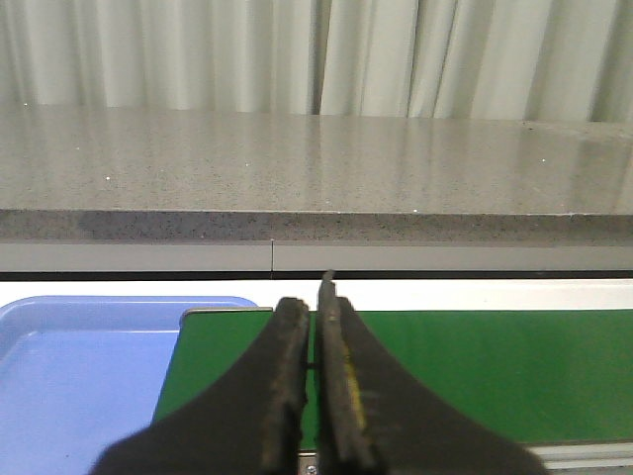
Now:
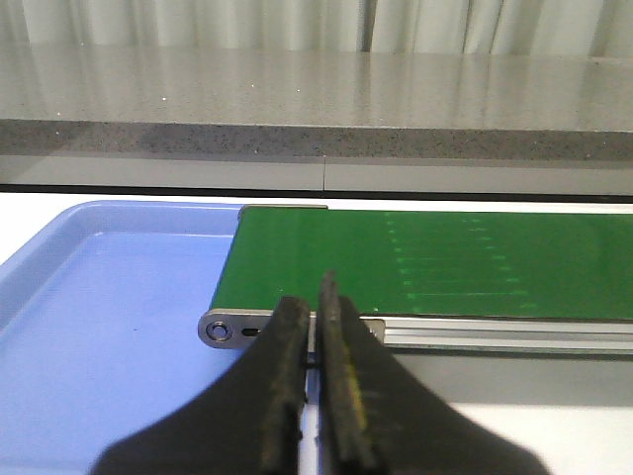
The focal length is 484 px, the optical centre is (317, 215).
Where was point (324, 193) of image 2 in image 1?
[273, 273]
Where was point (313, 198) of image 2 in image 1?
[261, 279]
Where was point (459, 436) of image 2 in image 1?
on the gripper
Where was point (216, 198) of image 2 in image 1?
[161, 282]
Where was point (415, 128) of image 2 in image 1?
[360, 212]
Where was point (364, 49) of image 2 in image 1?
[314, 112]
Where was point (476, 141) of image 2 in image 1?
[418, 224]
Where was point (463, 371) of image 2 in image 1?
out of view
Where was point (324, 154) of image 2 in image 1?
[272, 238]
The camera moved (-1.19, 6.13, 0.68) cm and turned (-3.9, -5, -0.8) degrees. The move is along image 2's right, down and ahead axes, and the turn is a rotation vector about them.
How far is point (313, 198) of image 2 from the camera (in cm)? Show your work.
Match in image 1: (261, 279)
Lens distortion: small
With the camera's turn undone = (261, 279) rotated by (3.9, 5, 0.8) degrees = (303, 245)
Parallax in y = 245 - 198 = 47 px
Pixels from centre = 245 - 215 = 30 px
Depth = (focal length · move down - pixels from centre · move ahead) / parallax = (484 · 6.13 - 30 · 0.68) / 47 = (2966.92 - 20.4) / 47 = 2946.52 / 47 = 62.7 cm
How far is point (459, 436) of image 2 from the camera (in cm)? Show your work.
Match in image 1: it moves with the camera, so can't triangulate
Depth ≈ 6.3 cm
